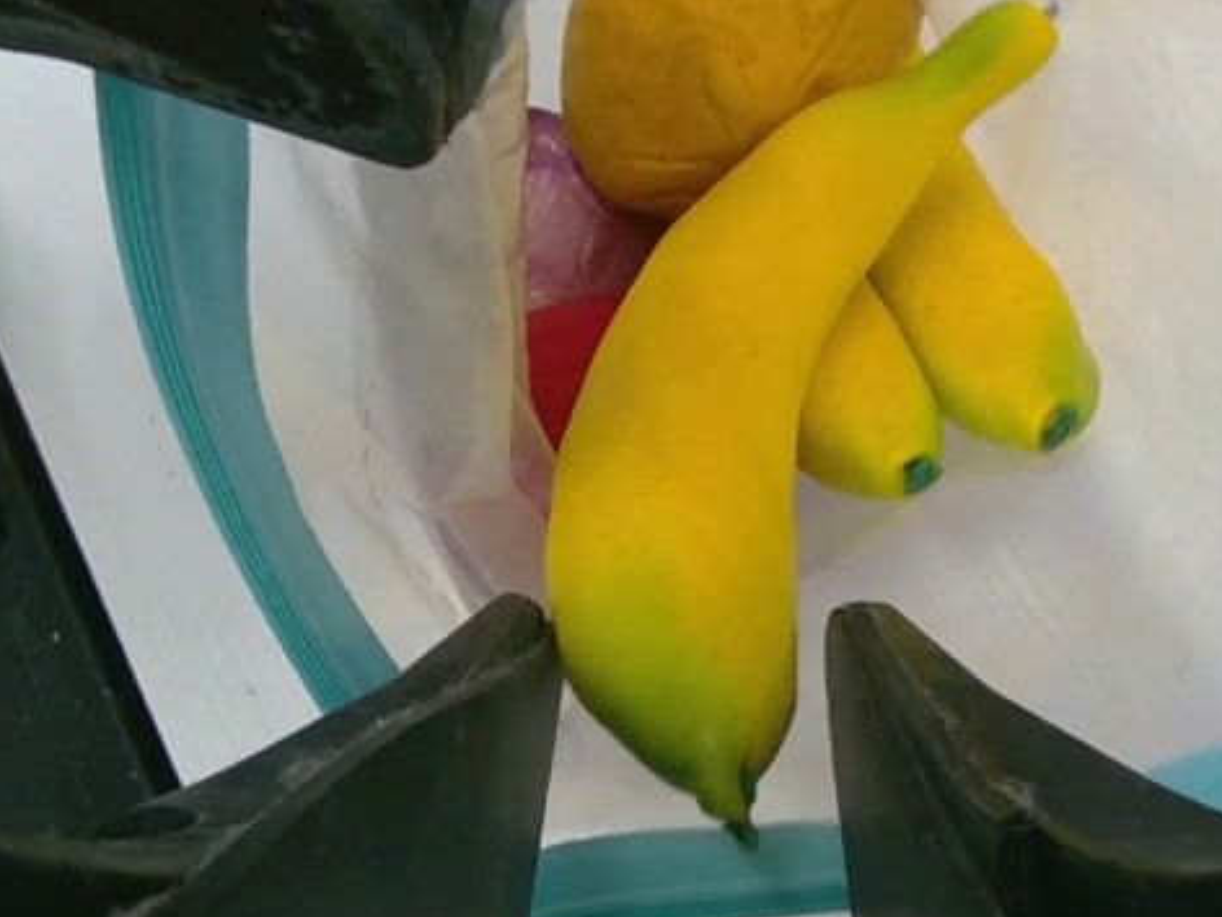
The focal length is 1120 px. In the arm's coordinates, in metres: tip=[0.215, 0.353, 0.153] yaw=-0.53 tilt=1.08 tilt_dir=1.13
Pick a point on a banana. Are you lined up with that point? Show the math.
Banana: at (674, 597)
Where the gripper would land, going straight down: (689, 624)
Gap right in the picture ≈ 0.001 m
Gap up in the picture ≈ 0.002 m
Picture right, in the arm's axes = (cos(yaw), sin(yaw)) = (cos(-0.53), sin(-0.53)) = (0.863, -0.506)
Picture up, in the arm's axes = (-sin(yaw), cos(yaw)) = (0.506, 0.863)
Move = gap right × picture right + gap up × picture up = 0.001 × (0.863, -0.506) + 0.002 × (0.506, 0.863) = (0.002, 0.001) m
Target = tip + move = (0.215, 0.353) + (0.002, 0.001) = (0.217, 0.354) m
Length of the move = √(0.002² + 0.001²) = 0.002 m
Lined up (within 0.02 m)? 0.002 < 0.02, so yes
